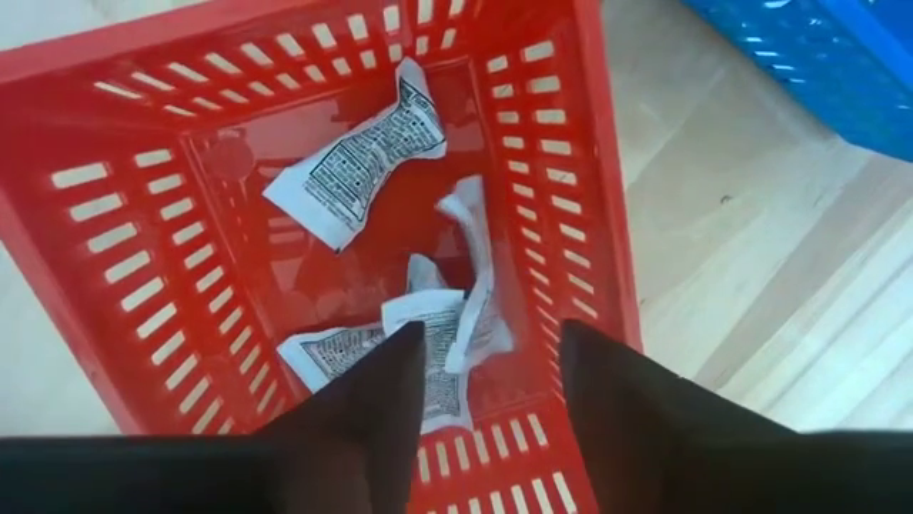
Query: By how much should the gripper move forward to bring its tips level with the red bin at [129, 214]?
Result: 11 millimetres
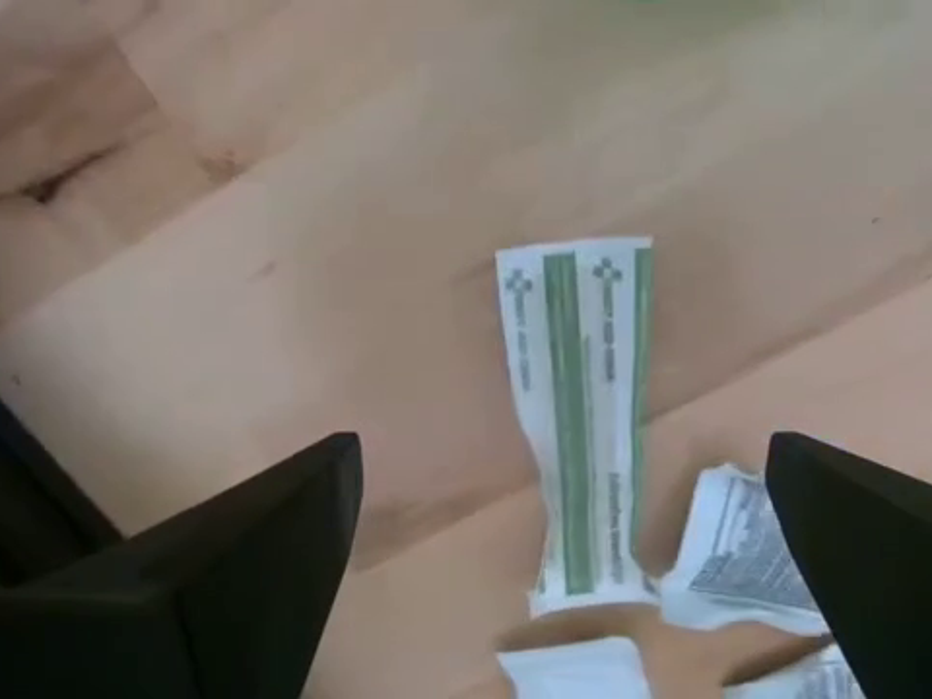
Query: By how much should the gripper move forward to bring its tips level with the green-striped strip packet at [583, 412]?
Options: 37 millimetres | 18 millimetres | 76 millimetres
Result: 37 millimetres
